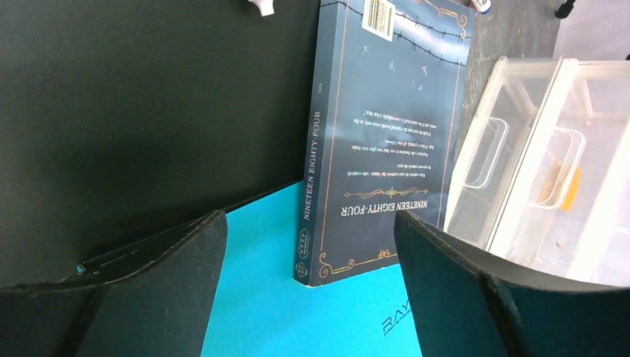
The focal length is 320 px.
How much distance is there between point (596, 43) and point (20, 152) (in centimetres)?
65.9

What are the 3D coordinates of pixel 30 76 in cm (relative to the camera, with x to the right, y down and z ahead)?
(-10.6, -3.8, 11.9)

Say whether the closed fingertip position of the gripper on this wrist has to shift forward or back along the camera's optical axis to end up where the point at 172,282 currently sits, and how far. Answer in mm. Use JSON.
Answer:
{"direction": "back", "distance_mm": 59}

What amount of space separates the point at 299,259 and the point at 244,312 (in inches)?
1.78

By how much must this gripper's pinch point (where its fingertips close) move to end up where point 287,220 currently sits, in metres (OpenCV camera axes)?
(-0.015, 0.009, 0.055)

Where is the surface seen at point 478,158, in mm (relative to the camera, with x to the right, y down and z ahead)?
(187, -23, 361)

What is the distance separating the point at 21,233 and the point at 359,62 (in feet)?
0.612

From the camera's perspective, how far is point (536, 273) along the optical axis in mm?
77

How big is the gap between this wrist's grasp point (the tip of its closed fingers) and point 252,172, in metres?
0.059

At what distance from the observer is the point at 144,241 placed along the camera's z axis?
159 mm

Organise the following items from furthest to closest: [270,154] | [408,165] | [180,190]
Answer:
1. [408,165]
2. [270,154]
3. [180,190]

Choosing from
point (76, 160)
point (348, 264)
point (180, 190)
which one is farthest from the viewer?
point (348, 264)

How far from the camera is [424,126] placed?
253 millimetres

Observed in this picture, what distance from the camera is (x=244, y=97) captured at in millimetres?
176

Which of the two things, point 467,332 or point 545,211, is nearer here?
point 467,332

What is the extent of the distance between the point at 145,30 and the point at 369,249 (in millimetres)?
187

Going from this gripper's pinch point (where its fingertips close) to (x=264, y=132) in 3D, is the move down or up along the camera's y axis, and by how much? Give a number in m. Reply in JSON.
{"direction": "up", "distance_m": 0.045}

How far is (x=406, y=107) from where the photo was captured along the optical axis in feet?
0.770

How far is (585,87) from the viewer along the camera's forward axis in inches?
12.40

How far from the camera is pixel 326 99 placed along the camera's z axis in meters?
0.187

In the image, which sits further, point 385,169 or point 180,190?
point 385,169

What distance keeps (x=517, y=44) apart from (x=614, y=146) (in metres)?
0.185

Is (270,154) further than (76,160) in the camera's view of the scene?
Yes

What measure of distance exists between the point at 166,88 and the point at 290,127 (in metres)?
0.077

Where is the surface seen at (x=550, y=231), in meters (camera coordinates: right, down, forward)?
(0.228, 0.050, 0.305)

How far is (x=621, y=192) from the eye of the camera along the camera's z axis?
0.904 ft

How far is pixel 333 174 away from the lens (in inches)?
7.80
